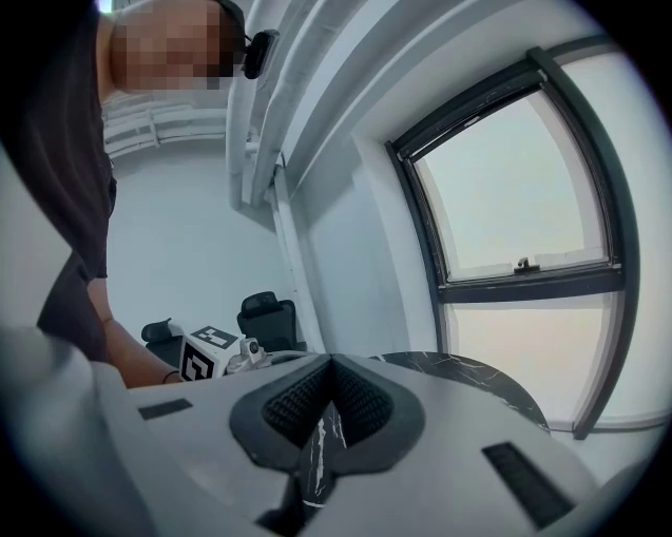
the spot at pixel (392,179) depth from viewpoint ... 74.7 cm
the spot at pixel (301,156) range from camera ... 101.1 cm
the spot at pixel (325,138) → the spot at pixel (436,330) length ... 129.3 cm
